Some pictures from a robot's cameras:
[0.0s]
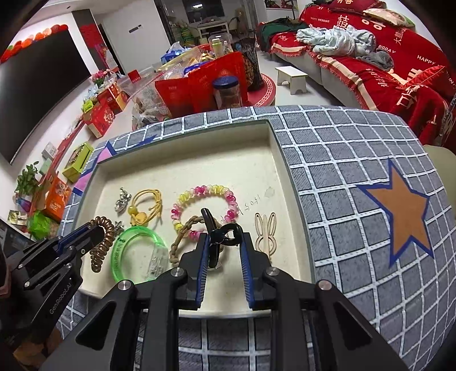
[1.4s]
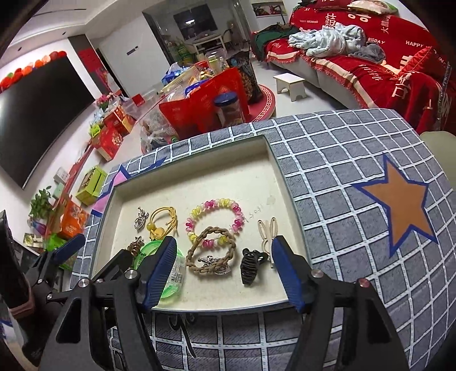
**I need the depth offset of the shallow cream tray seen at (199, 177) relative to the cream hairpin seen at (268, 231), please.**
approx. 8.5cm

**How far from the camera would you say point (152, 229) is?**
approx. 23.2cm

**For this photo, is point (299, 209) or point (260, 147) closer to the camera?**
point (299, 209)

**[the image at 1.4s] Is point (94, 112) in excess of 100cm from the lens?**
yes

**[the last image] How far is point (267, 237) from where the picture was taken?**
approx. 18.3cm

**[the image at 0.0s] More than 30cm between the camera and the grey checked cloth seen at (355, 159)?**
no

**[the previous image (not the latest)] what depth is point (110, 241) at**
approx. 16.0cm

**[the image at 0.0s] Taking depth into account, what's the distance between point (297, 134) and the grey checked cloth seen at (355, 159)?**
approx. 9.6cm

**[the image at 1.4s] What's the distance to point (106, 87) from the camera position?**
approx. 232.9cm

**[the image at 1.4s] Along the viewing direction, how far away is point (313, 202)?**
approx. 19.1cm

